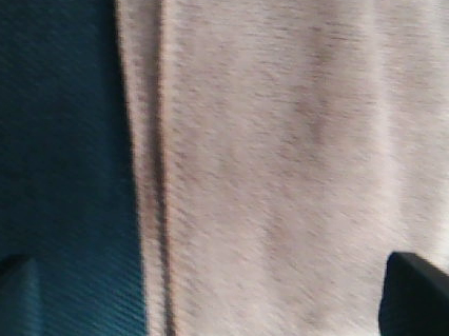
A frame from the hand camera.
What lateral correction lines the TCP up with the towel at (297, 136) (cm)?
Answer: For the towel at (297, 136): 2.7 cm to the right.
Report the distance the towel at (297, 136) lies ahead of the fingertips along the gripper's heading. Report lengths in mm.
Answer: 46 mm forward.
